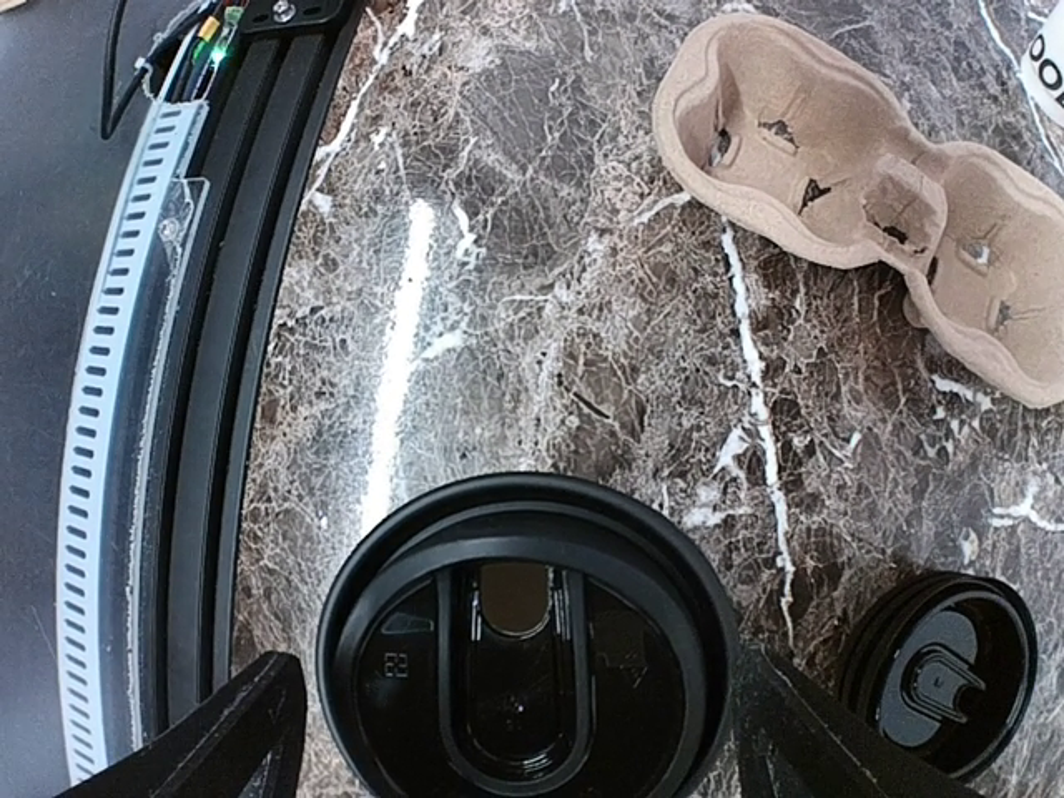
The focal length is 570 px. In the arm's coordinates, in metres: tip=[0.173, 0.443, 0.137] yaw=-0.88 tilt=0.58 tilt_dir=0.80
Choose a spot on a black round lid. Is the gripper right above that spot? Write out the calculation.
Black round lid: pixel (940, 664)
Where the gripper would land: (542, 574)
Gap right in the image ~ 0.161 m
Gap up in the image ~ -0.044 m
Image right, in the arm's axes = (cos(yaw), sin(yaw)) = (cos(-0.88), sin(-0.88)) = (0.637, -0.771)
Image up, in the arm's axes = (-sin(yaw), cos(yaw)) = (0.771, 0.637)
Move = gap right * image right + gap up * image up = 0.161 * (0.637, -0.771) + (-0.044) * (0.771, 0.637) = (0.069, -0.152) m
New position = tip + move = (0.173, 0.443) + (0.069, -0.152) = (0.242, 0.291) m
Distance to move = sqrt(0.069**2 + (-0.152)**2) = 0.167 m
Lined up (within 0.02 m)? 0.167 >= 0.02, so no
